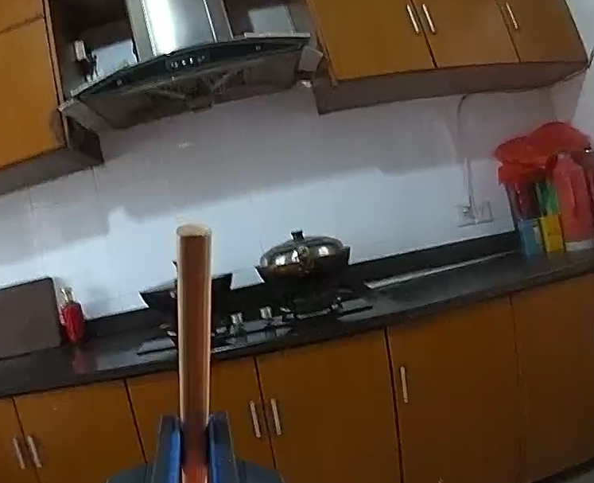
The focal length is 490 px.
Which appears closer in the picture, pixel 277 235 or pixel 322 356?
pixel 322 356

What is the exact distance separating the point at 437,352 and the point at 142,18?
146.0 cm

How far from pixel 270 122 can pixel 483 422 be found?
1.326m

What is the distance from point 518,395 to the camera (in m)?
1.384

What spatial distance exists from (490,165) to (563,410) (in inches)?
40.32

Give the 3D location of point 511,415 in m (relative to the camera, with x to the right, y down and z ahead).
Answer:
(0.704, 0.514, 1.383)

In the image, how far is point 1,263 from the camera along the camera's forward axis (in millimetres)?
1806

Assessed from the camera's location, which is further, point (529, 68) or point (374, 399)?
point (529, 68)

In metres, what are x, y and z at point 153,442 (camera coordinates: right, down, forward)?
(-0.401, 0.577, 1.288)

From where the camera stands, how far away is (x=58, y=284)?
1.817 metres

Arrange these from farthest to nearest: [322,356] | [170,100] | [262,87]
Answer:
[262,87] > [170,100] > [322,356]

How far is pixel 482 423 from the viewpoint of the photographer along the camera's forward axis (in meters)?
1.374

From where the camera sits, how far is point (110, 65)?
184.6 cm

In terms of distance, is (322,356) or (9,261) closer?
(322,356)

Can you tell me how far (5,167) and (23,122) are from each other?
0.171 m

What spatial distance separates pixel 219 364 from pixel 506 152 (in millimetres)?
1440

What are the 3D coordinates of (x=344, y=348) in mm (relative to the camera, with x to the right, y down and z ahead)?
(137, 292, 1336)

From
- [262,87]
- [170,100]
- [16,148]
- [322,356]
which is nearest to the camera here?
[322,356]

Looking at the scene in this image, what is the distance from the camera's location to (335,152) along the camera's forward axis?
6.307ft

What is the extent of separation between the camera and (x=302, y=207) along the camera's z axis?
1902mm

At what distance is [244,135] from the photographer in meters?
1.898

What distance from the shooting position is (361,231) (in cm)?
191.7

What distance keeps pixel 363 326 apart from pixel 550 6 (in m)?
1.506
